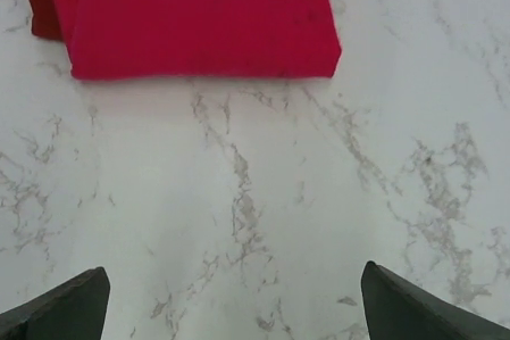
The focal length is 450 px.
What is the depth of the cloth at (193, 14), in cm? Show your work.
True size ≈ 19.8 cm
Edge pixels: (57, 14), (331, 14)
Size in pixels = 331 − 57 = 274 px
Depth = focal length × true size / size in pixels = 450 × 19.8 / 274 = 32.5 cm
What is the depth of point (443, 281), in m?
0.331
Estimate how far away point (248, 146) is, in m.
0.342
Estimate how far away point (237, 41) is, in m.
0.321
